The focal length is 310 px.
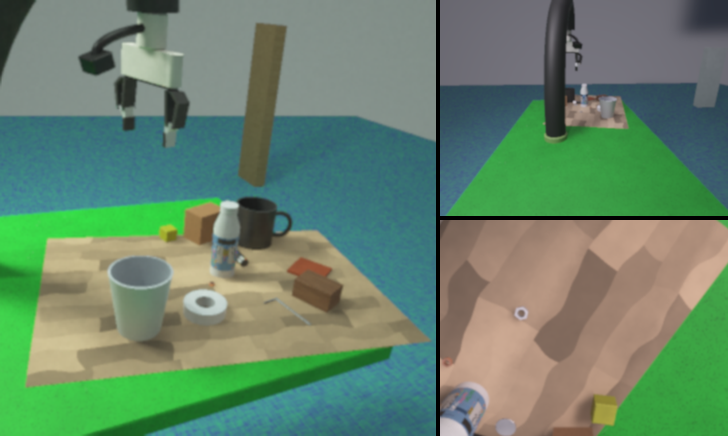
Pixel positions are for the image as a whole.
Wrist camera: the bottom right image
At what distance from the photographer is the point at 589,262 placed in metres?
0.332

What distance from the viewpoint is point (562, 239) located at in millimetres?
325

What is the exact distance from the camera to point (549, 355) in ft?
1.169

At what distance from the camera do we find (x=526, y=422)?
377 mm

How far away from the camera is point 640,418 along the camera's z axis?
15.05 inches

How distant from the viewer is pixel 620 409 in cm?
37.8

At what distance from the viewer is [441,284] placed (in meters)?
0.332

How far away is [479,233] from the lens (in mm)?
321
